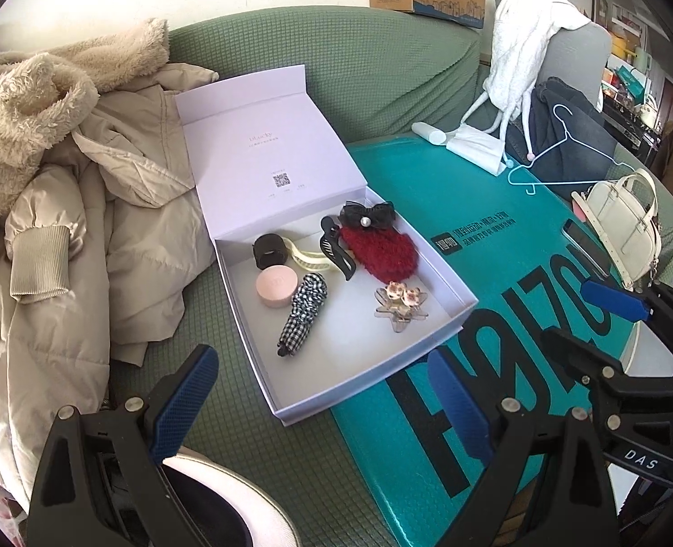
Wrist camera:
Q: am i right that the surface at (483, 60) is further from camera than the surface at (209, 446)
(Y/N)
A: Y
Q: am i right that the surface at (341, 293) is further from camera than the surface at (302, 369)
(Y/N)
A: Y
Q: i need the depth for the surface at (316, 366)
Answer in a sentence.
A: The camera is separated from the surface at (316, 366) by 27.5 cm.
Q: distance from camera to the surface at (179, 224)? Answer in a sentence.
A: The camera is separated from the surface at (179, 224) by 29.9 cm.
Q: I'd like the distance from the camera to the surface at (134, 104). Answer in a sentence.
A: The depth of the surface at (134, 104) is 27.3 cm.
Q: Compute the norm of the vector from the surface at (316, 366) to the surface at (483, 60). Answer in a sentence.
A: The segment joining the surface at (316, 366) and the surface at (483, 60) has a length of 92.7 cm.
